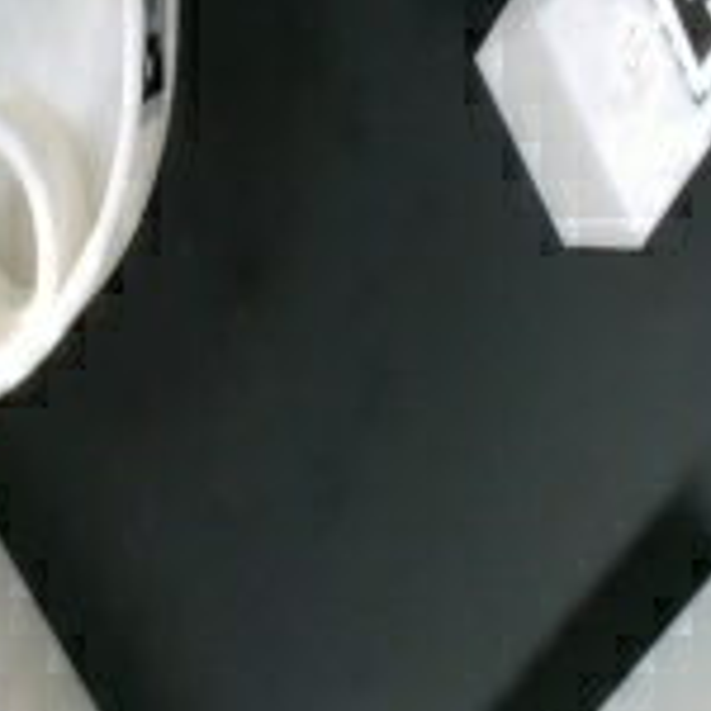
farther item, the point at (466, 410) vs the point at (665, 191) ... The point at (466, 410)
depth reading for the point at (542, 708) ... 0.207 m
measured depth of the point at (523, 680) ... 0.205 m
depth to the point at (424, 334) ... 0.192 m
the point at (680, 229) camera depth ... 0.186 m
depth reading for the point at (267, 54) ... 0.182 m
